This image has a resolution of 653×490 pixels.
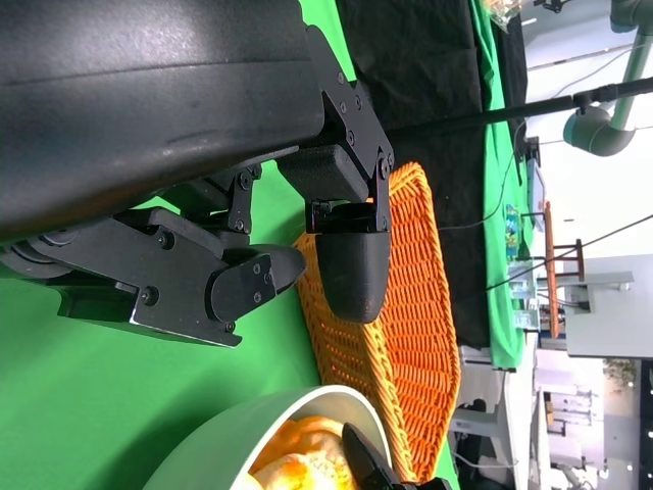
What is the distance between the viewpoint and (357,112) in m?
0.132

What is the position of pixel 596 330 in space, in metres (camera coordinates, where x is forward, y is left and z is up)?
(1.255, -0.826, -0.266)

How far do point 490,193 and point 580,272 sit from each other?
491mm

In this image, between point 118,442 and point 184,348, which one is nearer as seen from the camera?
point 118,442

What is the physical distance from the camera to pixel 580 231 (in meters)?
1.789

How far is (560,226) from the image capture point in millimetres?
1825

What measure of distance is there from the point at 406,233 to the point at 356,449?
0.854ft

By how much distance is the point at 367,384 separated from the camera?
327mm

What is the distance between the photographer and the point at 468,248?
3.041ft

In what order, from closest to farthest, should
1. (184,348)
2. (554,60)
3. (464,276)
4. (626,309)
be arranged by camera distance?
(184,348)
(464,276)
(626,309)
(554,60)

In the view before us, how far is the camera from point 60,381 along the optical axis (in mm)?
189

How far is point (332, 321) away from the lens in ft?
1.100

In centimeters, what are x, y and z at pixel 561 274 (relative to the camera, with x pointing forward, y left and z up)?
(124.5, -70.7, -8.8)

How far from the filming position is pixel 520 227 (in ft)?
3.620

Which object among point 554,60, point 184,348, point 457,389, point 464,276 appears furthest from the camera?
point 554,60

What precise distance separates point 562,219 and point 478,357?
41.69 inches

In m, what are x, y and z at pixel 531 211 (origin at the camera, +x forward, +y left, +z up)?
(1.449, -0.711, 0.123)

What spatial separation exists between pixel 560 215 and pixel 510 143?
103.4 cm

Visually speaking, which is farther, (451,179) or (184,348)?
(451,179)

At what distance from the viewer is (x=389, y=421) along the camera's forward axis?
319mm

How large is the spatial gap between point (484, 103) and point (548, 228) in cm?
53.1

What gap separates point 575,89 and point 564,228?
613mm
